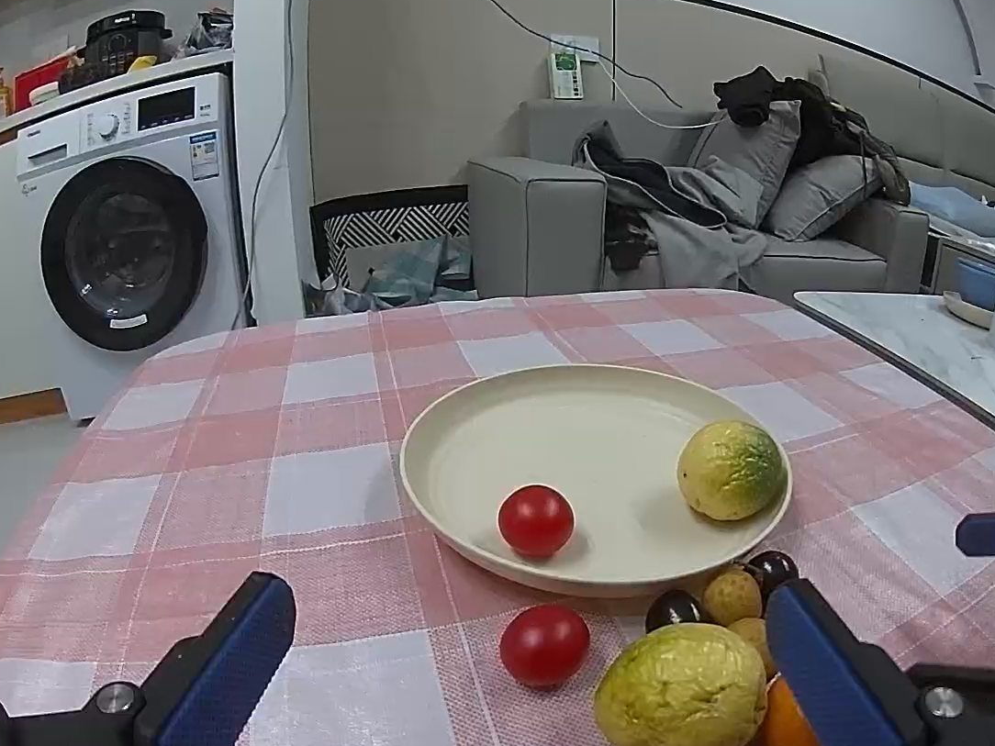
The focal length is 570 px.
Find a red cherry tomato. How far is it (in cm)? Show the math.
Position in the image: (534, 519)
Opposite edges: (509, 495), (562, 548)
Size in pixels = √((562 − 509)² + (548 − 495)²) = 75 px
Physical size ≈ 3.2 cm
Distance = focal length × physical size / size in pixels = 570 × 3.2 / 75 = 24.3 cm
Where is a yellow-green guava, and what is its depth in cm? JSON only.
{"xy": [731, 471], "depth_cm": 24.1}
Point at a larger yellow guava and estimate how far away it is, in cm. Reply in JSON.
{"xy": [678, 698], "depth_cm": 13.7}
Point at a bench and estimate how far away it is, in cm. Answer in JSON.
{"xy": [324, 482], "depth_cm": 29.9}
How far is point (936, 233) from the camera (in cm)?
144.9
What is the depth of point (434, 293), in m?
1.74
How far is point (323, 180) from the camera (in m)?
1.66
